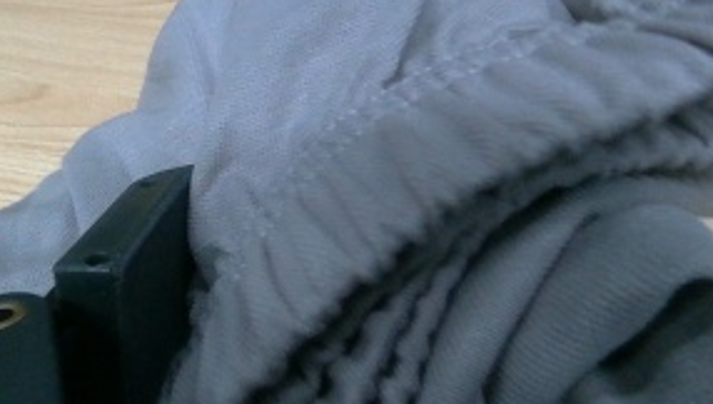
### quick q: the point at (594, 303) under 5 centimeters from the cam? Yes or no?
No

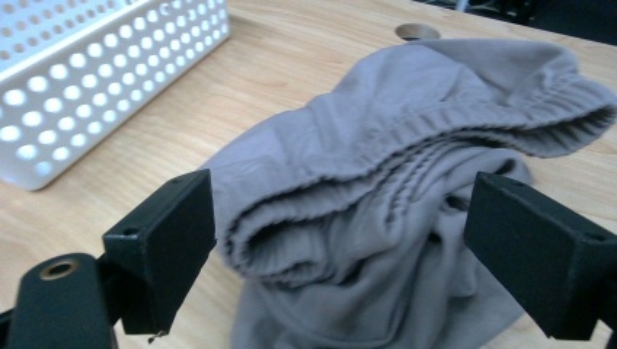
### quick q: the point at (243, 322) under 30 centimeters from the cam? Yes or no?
Yes

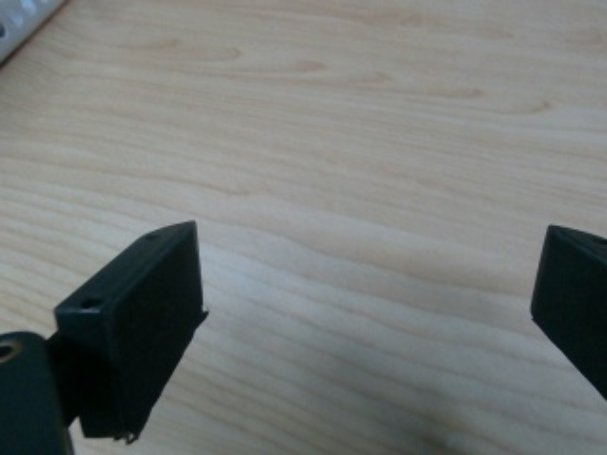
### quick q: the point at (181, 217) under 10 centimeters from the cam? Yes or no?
No

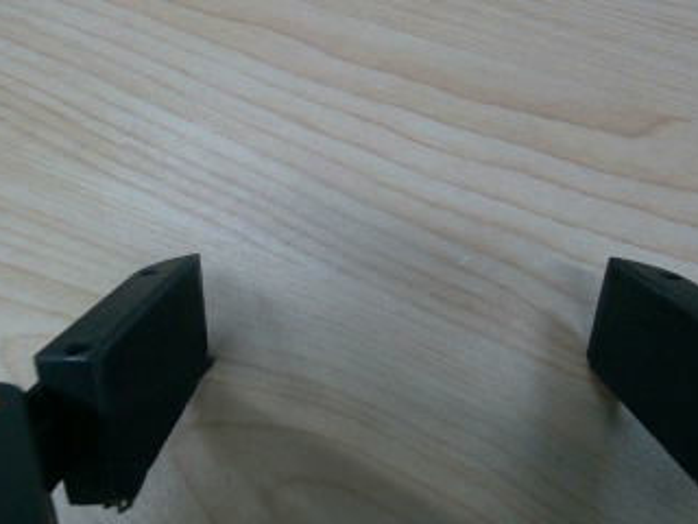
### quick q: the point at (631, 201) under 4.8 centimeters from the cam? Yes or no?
No

